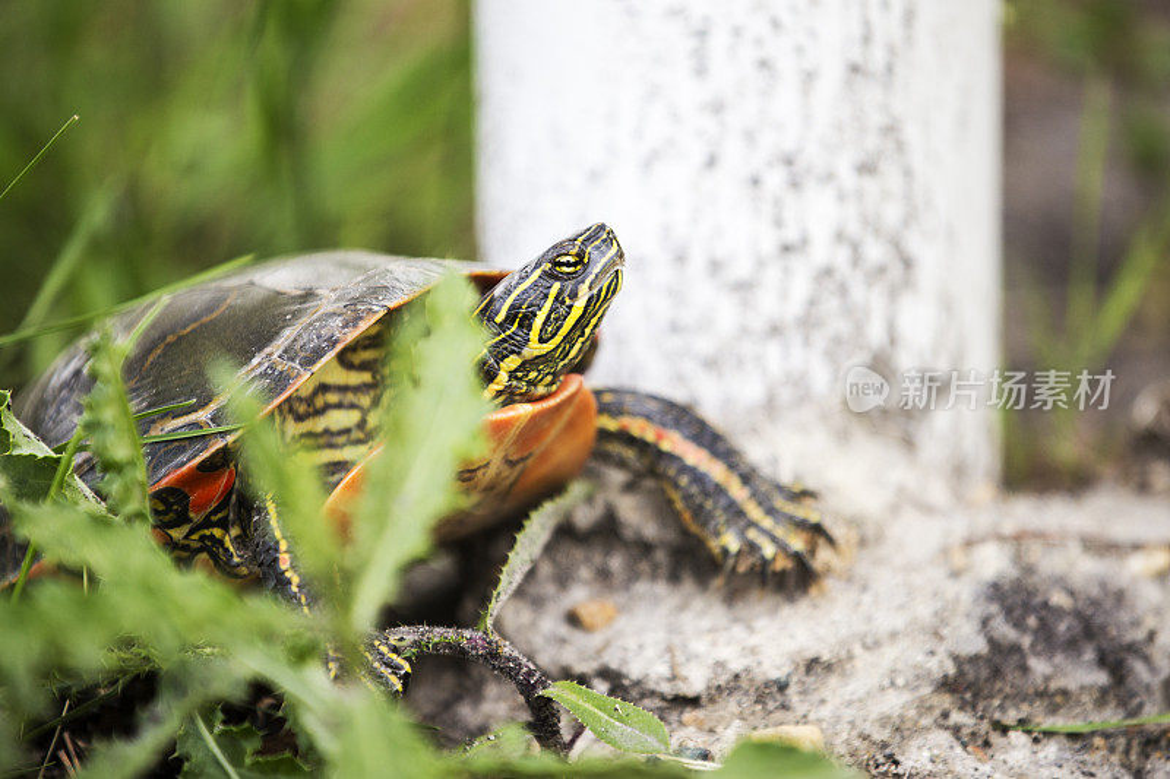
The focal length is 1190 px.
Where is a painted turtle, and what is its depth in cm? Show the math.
Pixel: (340, 393)
Opposite edges: (29, 388), (802, 493)
Span in the image = √((802 - 29)² + (493 - 388)²) = 780 px
True span ≈ 17.1 cm
Depth = focal length · true span / span in the image = 1190 · 17.1 / 780 = 26.1 cm
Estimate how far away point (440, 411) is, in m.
0.171
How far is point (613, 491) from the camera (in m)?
0.303
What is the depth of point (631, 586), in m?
0.291
